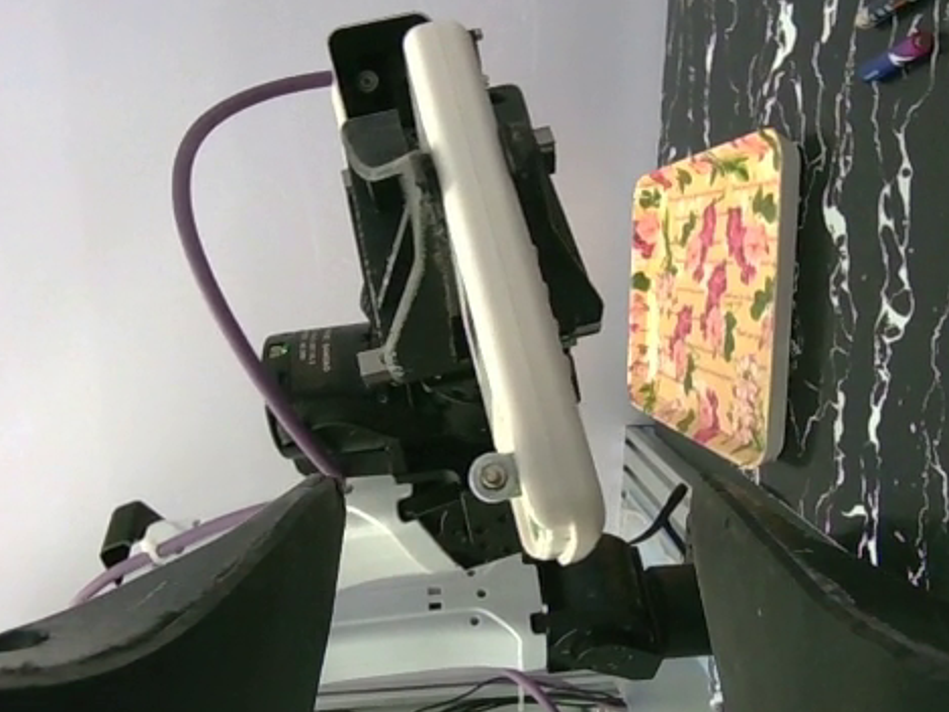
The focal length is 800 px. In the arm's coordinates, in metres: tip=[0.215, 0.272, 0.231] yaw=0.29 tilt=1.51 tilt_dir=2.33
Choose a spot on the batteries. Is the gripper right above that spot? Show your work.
Batteries: pixel (911, 45)
Where the gripper would land: right of the image
Offset right in the image ≈ -0.140 m
Offset up in the image ≈ 0.220 m
Image right, in the arm's axes = (cos(yaw), sin(yaw)) = (cos(0.29), sin(0.29)) = (0.958, 0.286)
Image up, in the arm's axes = (-sin(yaw), cos(yaw)) = (-0.286, 0.958)
Move = offset right * image right + offset up * image up = -0.140 * (0.958, 0.286) + 0.220 * (-0.286, 0.958) = (-0.197, 0.171) m
New position = tip + move = (0.215, 0.272) + (-0.197, 0.171) = (0.018, 0.443) m
Distance to move = sqrt((-0.197)^2 + 0.171^2) = 0.261 m
Lined up (within 0.02 m)? 0.261 >= 0.02, so no
